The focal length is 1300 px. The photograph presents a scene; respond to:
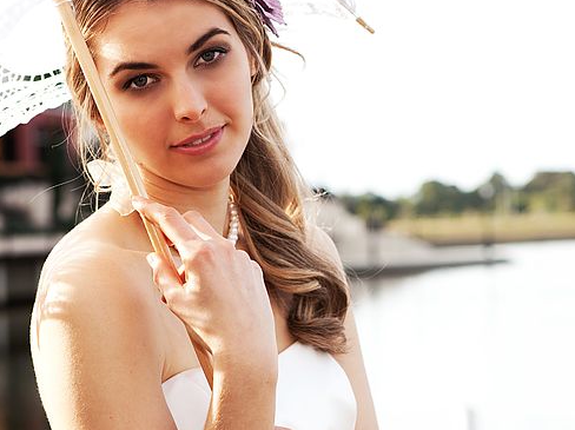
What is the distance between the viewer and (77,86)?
7.05ft

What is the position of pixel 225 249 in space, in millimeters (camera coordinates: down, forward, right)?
(46, 1758, -84)

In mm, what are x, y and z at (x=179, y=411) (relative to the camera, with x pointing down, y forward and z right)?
(288, 1893, -158)

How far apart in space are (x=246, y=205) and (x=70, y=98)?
0.36m

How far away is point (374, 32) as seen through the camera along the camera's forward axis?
8.01 feet

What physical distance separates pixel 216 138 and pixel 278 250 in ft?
1.23

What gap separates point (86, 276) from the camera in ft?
5.99

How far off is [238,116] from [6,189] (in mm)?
42449

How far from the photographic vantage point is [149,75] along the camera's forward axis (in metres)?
1.93

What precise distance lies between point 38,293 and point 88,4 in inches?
17.4

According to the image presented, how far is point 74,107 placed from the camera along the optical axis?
221 cm

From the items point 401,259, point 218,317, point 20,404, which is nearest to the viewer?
point 218,317

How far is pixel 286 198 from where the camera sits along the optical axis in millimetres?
2386

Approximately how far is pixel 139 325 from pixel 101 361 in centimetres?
9

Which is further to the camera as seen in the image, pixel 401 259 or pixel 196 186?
pixel 401 259

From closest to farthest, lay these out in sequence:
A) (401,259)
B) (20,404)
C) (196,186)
(196,186)
(20,404)
(401,259)

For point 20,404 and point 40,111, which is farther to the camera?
point 20,404

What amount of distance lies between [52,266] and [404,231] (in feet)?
235

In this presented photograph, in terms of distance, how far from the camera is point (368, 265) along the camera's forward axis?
5760 cm

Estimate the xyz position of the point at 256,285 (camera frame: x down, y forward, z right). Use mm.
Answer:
(97, 1771, -43)

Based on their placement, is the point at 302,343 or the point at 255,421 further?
the point at 302,343

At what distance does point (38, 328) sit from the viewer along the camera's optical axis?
185 cm

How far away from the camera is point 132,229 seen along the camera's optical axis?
197 centimetres
